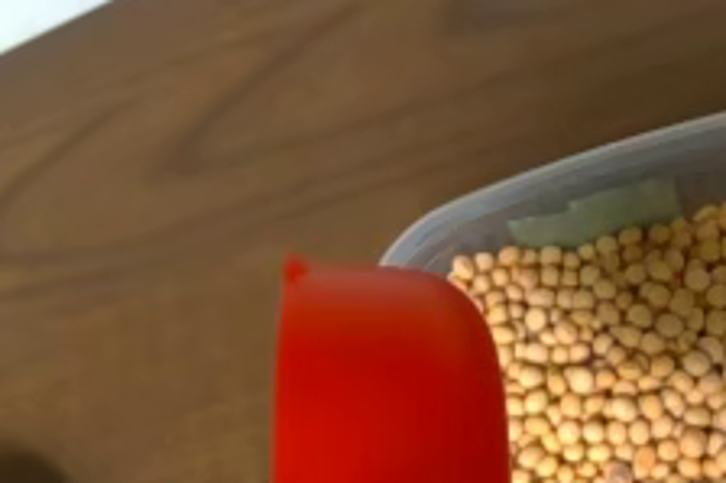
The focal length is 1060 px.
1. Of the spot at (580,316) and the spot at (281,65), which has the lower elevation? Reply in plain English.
The one that's lower is the spot at (281,65).
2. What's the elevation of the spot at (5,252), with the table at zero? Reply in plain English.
Relative to the table, the height of the spot at (5,252) is 0.0 inches.
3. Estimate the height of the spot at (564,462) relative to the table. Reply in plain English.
The spot at (564,462) is 2.2 inches above the table.
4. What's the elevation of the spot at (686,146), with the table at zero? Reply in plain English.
Measured up from the table, the spot at (686,146) is at 2.7 inches.
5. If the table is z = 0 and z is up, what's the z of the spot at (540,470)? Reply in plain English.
Measured up from the table, the spot at (540,470) is at 2.2 inches.
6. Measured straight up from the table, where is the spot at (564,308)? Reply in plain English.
The spot at (564,308) is 2.1 inches above the table.
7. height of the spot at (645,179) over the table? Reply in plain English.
Measured up from the table, the spot at (645,179) is at 2.5 inches.
